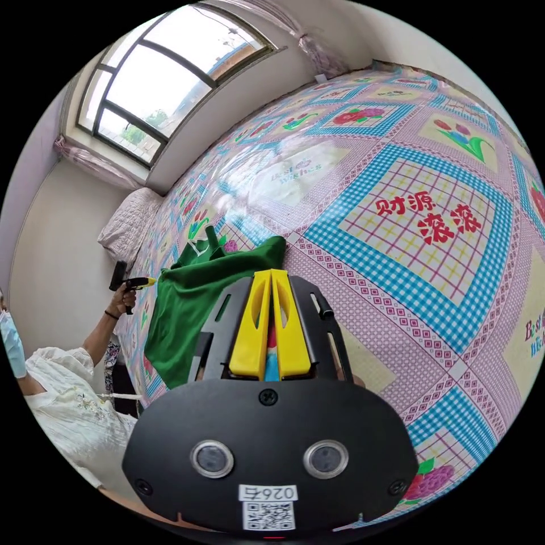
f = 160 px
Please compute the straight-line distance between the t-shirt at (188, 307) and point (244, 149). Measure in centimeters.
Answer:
Approx. 82.8 cm
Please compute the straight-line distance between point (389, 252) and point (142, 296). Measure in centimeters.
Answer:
Approx. 135.3 cm
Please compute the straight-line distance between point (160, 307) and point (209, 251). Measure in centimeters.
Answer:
Approx. 36.2 cm
